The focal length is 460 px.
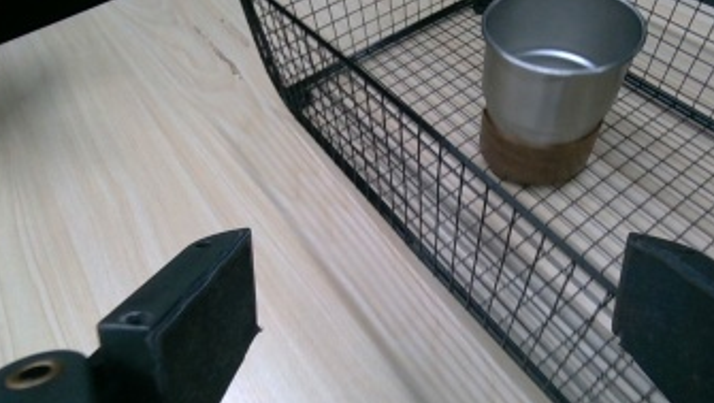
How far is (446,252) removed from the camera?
26.0cm

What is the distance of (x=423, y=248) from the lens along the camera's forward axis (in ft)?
0.859

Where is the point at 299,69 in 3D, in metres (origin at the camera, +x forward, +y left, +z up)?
(0.378, 0.045, 0.105)

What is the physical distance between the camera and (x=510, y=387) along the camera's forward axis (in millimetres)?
213

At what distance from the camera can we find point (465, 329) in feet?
0.765

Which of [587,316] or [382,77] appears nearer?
[587,316]

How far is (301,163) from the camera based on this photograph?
0.320 meters

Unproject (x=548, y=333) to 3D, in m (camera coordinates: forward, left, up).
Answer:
(0.224, -0.097, -0.067)

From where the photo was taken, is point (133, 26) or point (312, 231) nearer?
point (312, 231)

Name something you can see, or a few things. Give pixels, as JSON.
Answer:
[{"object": "cup", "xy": [559, 65]}, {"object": "mesh wall", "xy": [440, 231]}]

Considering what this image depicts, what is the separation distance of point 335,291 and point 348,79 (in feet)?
0.591

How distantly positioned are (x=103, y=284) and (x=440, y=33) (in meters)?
0.307

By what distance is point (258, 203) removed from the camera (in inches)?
11.98

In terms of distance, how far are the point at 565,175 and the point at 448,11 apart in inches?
7.75

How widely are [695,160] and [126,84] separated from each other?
42.7cm

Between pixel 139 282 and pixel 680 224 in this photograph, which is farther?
pixel 139 282

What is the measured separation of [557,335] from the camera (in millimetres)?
223

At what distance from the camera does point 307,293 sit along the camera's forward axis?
260 mm
